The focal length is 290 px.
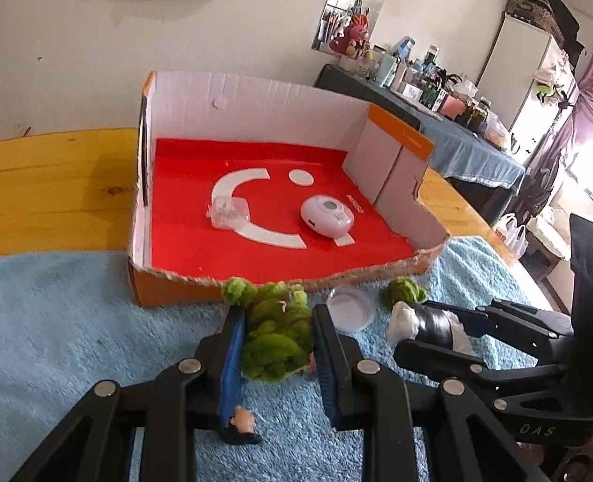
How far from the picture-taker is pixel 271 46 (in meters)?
1.060

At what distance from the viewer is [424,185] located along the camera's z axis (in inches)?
19.82

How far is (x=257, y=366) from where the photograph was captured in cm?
10.3

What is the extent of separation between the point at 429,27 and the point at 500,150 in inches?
31.03

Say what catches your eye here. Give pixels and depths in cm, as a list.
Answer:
- blue towel (43,336): 12.8 cm

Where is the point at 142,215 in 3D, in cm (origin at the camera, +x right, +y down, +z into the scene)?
(-12.8, -2.2, 21.7)

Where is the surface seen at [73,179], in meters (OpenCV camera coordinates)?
(-0.249, -0.070, 0.248)

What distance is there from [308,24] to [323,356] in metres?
1.384

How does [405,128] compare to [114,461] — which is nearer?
[114,461]

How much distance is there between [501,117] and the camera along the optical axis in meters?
1.414

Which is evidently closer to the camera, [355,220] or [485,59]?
[355,220]

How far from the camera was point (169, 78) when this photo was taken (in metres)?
0.245

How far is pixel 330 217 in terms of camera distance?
27.3 centimetres

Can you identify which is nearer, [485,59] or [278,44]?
[278,44]

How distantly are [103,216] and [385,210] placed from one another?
318 mm

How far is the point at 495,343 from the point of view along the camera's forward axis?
0.800ft

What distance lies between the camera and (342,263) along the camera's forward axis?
0.261 meters

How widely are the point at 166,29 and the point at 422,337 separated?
49.89 inches
